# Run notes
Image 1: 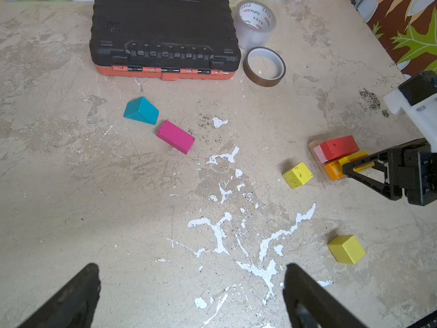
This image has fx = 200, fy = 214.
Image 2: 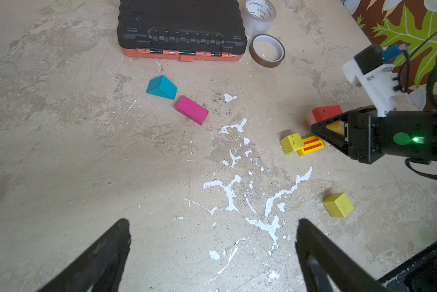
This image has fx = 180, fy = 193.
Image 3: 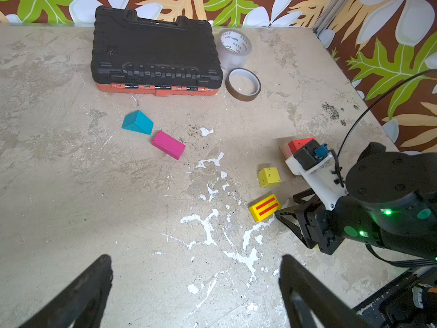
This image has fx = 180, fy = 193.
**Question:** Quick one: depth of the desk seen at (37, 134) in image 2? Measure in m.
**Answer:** 0.301

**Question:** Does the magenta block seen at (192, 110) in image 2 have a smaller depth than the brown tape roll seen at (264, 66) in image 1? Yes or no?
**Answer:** Yes

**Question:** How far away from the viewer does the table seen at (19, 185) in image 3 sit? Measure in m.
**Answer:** 0.291

